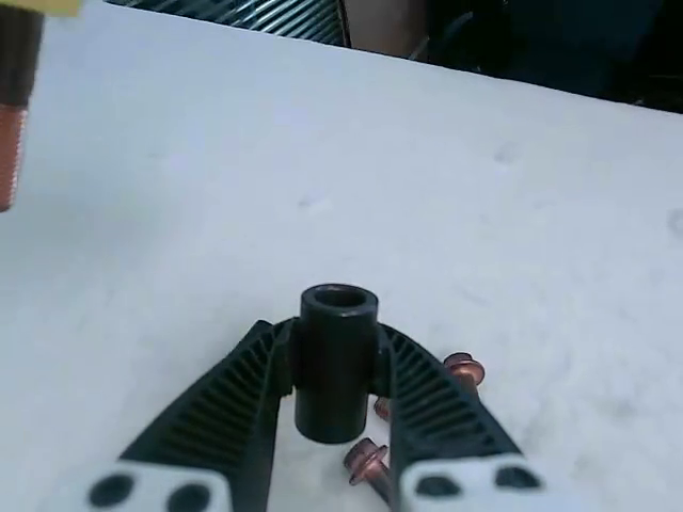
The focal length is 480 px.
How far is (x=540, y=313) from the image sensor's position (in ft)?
0.843

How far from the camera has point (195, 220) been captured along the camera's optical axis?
31.1 centimetres

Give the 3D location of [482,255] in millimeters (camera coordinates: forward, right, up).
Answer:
(286, 78, 0)

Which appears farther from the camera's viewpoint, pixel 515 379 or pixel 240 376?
pixel 515 379

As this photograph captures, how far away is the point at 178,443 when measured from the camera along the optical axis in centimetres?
8.3

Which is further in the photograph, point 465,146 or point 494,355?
point 465,146

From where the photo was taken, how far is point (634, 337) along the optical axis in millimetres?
245

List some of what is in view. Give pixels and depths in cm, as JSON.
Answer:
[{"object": "sleeve", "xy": [336, 357], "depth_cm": 11.7}]

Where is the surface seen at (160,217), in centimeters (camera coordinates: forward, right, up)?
(31.5, -12.4, 2.6)

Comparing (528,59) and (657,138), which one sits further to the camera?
(528,59)

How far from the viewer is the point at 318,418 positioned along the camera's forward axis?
0.407 feet

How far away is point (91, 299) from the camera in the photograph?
0.891 ft

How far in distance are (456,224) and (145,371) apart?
0.646ft

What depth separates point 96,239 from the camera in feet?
0.992

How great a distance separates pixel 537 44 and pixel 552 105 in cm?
14.4

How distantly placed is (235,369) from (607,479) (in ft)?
0.579

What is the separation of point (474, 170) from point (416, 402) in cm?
27.2

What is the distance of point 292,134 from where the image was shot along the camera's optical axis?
1.237ft
